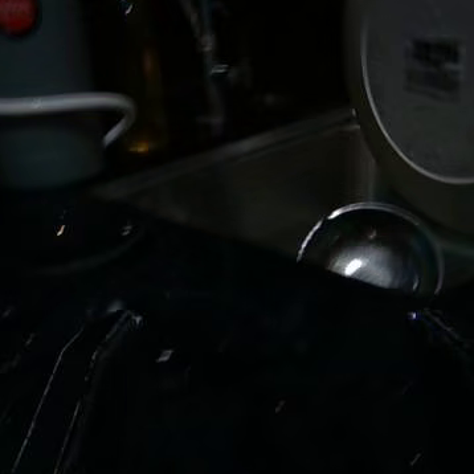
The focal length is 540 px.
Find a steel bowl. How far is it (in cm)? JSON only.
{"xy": [374, 249], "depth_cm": 66.3}
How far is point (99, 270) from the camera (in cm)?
34.5
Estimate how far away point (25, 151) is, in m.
0.494
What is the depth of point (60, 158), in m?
0.508
